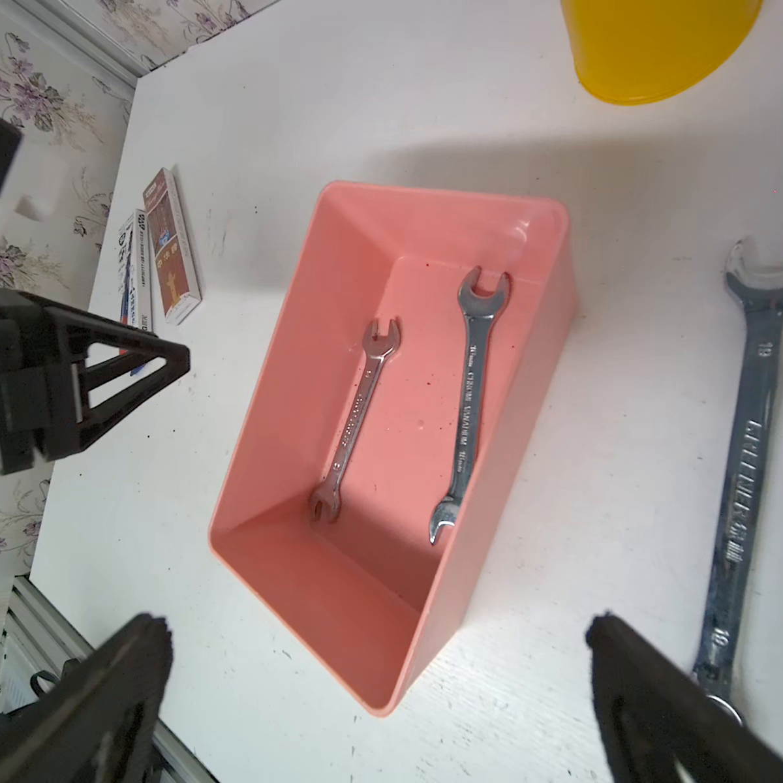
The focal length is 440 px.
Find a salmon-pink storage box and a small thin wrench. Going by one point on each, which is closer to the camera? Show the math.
Salmon-pink storage box: at (369, 591), depth ≈ 29.2 cm
Small thin wrench: at (378, 346), depth ≈ 33.0 cm
Compare the depths: 29.2 < 33.0
Closer to the camera: salmon-pink storage box
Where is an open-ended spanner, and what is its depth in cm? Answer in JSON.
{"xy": [482, 308], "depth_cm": 28.7}
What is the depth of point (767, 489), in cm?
20.2
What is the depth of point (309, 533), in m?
0.337
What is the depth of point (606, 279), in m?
0.253
